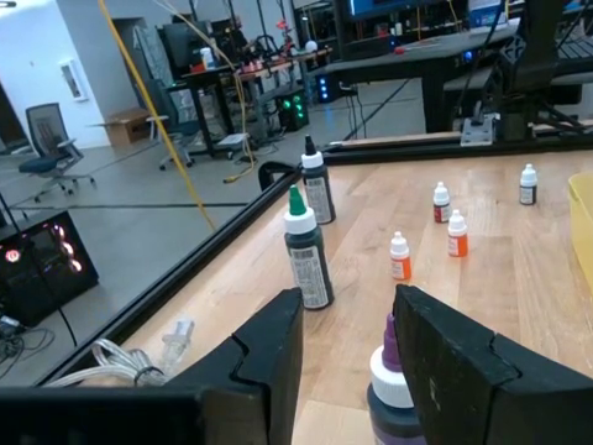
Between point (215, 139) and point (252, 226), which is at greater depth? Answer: point (215, 139)
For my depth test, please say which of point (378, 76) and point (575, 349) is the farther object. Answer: point (378, 76)
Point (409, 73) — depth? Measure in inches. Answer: 43.3
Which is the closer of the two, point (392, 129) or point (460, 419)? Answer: point (460, 419)
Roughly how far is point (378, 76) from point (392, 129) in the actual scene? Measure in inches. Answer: 79.5
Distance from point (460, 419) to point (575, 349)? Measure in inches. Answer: 11.1
